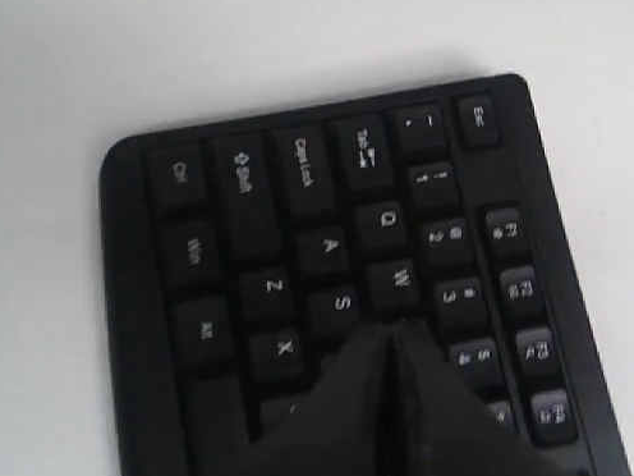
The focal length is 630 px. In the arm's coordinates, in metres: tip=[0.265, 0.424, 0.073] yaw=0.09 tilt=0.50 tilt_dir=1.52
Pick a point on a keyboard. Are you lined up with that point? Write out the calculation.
Keyboard: pixel (263, 233)
Spot straight below the gripper: (359, 362)
Offset right in the image ≈ -0.032 m
Offset up in the image ≈ 0.040 m
Image right, in the arm's axes = (cos(yaw), sin(yaw)) = (cos(0.09), sin(0.09)) = (0.996, 0.090)
Image up, in the arm's axes = (-sin(yaw), cos(yaw)) = (-0.090, 0.996)
Move = offset right × image right + offset up × image up = -0.032 × (0.996, 0.090) + 0.040 × (-0.090, 0.996) = (-0.035, 0.037) m
Goal = tip + move = (0.265, 0.424) + (-0.035, 0.037) = (0.230, 0.461) m
Distance to move = √((-0.035)² + 0.037²) = 0.051 m
Lined up (within 0.02 m)? 0.051 ≥ 0.02, so no
